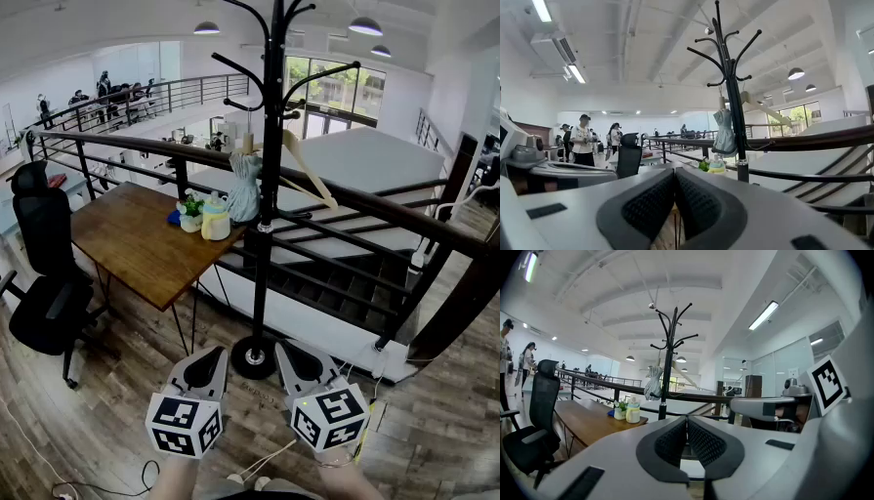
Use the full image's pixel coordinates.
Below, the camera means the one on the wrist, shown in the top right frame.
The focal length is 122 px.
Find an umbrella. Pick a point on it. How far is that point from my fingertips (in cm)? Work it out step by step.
Where the fingertips would meet: at (666, 166), depth: about 10.7 cm
Umbrella: at (724, 132), depth: about 52.2 cm
Forward = object depth - fingertip depth = 52.2 - 10.7 = 41.5 cm
Right of the fingertips: about 23.1 cm
Down from the fingertips: about 5.2 cm
Distance = sqrt(forward^2 + right^2 + down^2) = sqrt(41.5^2 + 23.1^2 + 5.2^2) = 47.8 cm
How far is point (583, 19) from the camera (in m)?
1.868
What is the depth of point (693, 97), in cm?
568.5
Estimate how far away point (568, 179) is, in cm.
8.9
